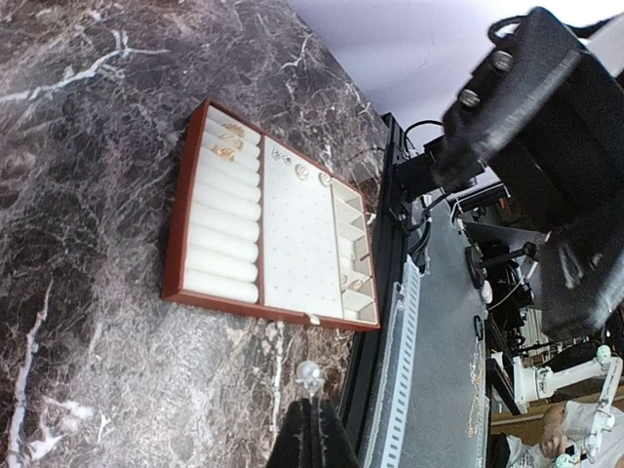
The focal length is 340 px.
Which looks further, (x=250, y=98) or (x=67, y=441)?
(x=250, y=98)

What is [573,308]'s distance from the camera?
0.207 ft

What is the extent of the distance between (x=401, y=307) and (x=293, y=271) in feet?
0.69

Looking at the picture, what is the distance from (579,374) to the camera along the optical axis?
2.323 ft

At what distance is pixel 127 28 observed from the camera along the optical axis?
223mm

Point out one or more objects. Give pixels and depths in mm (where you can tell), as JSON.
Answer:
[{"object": "tray", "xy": [293, 245], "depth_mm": 262}, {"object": "pearl stud", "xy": [310, 370]}]

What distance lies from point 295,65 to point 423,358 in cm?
43.8

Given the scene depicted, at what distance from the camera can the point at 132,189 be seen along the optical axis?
0.641ft

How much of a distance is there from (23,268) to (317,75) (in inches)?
17.76

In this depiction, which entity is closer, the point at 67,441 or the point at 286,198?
the point at 67,441

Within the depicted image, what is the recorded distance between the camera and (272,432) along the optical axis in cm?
21.2

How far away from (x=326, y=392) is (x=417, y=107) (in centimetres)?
59.7

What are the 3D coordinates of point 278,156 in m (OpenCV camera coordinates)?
(-0.022, -0.068, 0.283)

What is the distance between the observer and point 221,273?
0.20 metres

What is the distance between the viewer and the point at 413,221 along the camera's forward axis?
1.746 feet

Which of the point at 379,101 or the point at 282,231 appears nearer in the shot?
the point at 282,231

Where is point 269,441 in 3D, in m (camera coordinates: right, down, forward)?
(-0.025, 0.147, 0.208)

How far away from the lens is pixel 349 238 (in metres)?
0.33
